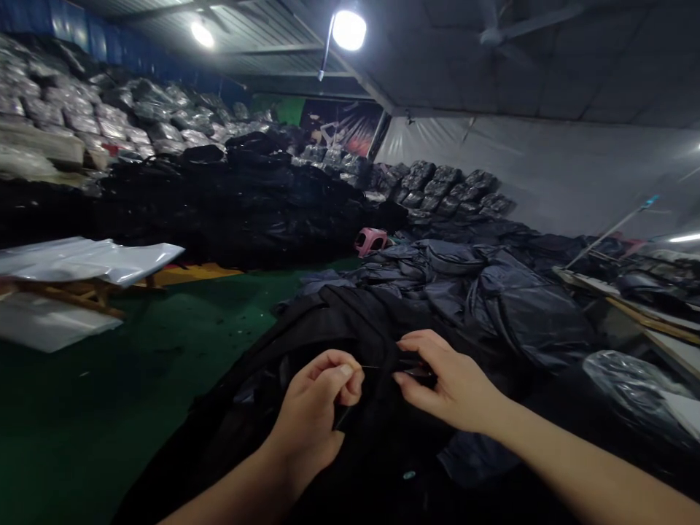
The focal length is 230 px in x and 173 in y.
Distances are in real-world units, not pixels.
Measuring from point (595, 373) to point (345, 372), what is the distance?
866 millimetres

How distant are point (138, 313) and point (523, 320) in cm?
176.7

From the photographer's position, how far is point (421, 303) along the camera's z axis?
1440 mm

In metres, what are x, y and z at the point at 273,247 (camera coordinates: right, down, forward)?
(-0.624, -0.155, 1.916)

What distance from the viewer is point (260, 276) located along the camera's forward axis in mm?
1756

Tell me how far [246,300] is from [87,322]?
63.9cm

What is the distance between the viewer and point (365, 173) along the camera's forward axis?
4847 mm

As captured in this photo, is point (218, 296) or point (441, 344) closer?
point (441, 344)

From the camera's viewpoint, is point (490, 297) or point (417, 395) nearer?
point (417, 395)

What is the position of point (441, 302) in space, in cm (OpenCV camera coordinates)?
(50.8, 29.7, 125.8)

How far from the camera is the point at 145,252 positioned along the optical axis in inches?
46.26

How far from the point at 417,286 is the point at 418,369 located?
131.1 cm

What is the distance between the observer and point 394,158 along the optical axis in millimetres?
5234

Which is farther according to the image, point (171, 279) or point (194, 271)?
point (194, 271)

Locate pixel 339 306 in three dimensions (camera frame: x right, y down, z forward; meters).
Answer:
(-0.016, 0.091, 0.354)

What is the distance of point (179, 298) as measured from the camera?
1315mm

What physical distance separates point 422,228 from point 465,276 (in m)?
2.689

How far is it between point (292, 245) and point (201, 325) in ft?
3.339

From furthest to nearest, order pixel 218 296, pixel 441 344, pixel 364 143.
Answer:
pixel 364 143
pixel 218 296
pixel 441 344

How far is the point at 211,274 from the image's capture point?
68.38 inches

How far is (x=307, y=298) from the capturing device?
43.8 cm

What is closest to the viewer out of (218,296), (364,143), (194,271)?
(218,296)

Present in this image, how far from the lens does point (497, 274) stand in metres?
1.144
